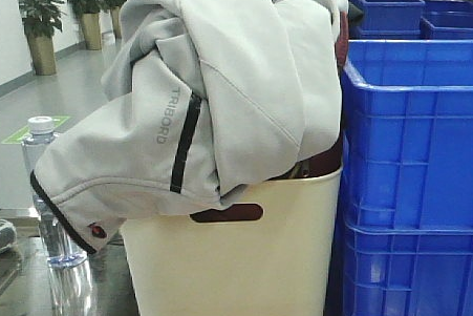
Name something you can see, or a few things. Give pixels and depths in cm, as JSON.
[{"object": "clear water bottle", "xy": [41, 134], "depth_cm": 73.9}, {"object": "cream plastic basket", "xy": [272, 274], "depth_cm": 58.6}, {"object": "grey jacket", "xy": [215, 88], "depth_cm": 41.1}]
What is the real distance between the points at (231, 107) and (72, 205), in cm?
15.9
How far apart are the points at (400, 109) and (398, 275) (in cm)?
19.7
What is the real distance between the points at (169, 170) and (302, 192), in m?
0.16
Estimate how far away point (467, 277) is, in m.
0.61
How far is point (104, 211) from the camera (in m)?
0.45
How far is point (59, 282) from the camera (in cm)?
79.3
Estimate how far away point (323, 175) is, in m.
0.57
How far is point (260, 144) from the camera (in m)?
0.43
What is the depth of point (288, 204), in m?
0.55
